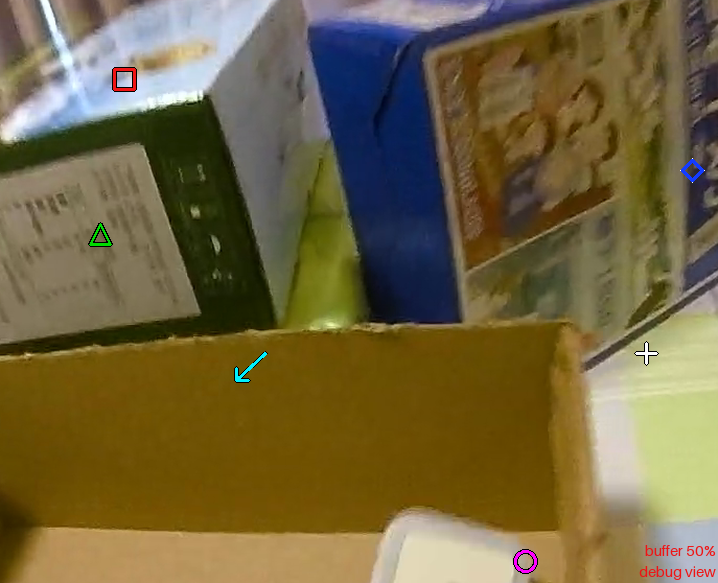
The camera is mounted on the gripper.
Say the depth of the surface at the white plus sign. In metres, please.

approximately 0.478 m

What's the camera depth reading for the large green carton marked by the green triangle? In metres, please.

approximately 0.358 m

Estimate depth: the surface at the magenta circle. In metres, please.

approximately 0.318 m

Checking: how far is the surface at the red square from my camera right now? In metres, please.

approximately 0.369 m

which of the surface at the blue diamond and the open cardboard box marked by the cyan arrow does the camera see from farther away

the surface at the blue diamond

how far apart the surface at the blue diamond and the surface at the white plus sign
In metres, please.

approximately 0.121 m

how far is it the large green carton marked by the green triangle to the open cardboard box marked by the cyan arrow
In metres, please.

approximately 0.098 m

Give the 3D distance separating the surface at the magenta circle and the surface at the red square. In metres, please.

approximately 0.295 m

